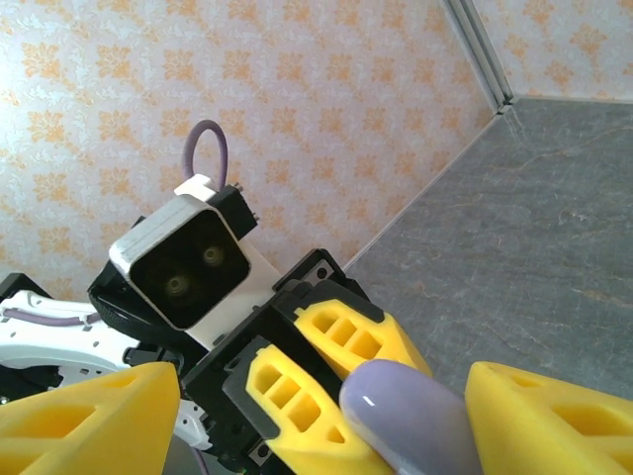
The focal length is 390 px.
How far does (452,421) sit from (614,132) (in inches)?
26.27

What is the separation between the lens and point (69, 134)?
1.979ft

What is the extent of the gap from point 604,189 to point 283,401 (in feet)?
1.89

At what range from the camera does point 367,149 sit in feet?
2.63

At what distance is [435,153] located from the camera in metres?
0.86

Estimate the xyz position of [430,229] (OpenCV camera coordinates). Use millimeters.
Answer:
(200, -9, 701)

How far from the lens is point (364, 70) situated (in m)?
0.74

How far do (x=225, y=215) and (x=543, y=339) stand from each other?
437mm

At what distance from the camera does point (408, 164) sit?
0.85 m

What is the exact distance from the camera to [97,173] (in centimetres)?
63.7

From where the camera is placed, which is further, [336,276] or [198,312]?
[336,276]

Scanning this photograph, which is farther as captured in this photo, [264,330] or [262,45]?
[262,45]

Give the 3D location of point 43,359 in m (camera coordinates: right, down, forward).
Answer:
(-0.254, 0.115, 0.350)

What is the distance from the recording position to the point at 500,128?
762 mm

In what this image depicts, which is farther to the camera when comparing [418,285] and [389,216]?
[389,216]

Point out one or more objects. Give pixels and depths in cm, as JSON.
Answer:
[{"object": "case", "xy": [405, 421], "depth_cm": 10.1}]

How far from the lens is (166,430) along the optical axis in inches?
3.46

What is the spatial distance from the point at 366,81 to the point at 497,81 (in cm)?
30.3
